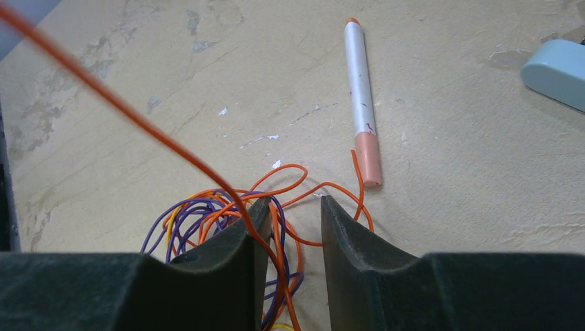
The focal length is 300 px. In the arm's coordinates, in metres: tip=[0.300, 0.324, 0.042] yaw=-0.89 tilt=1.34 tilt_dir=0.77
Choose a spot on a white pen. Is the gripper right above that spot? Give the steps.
White pen: pixel (366, 141)
Where the gripper would land: (316, 217)
Gap right in the image: about 0.036 m
Gap up in the image: about 0.038 m
Image right, in the arm's axes = (cos(yaw), sin(yaw)) = (cos(-0.89), sin(-0.89)) = (0.629, -0.777)
Image up, in the arm's axes = (-sin(yaw), cos(yaw)) = (0.777, 0.629)
Move = gap right * image right + gap up * image up = 0.036 * (0.629, -0.777) + 0.038 * (0.777, 0.629) = (0.052, -0.004) m
Goal = tip + move = (0.300, 0.324) + (0.052, -0.004) = (0.352, 0.320) m
Distance to move = sqrt(0.052^2 + (-0.004)^2) = 0.052 m
Lined up (within 0.02 m)? 0.052 >= 0.02, so no
